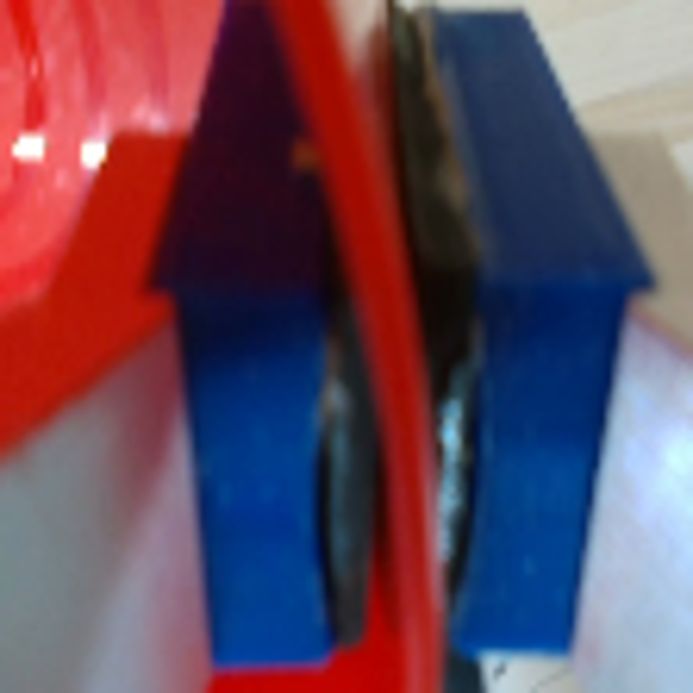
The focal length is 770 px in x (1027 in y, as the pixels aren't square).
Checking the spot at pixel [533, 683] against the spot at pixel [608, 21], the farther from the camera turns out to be the spot at pixel [533, 683].
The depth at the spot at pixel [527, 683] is 45.0cm.
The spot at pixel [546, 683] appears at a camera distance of 44.8cm.
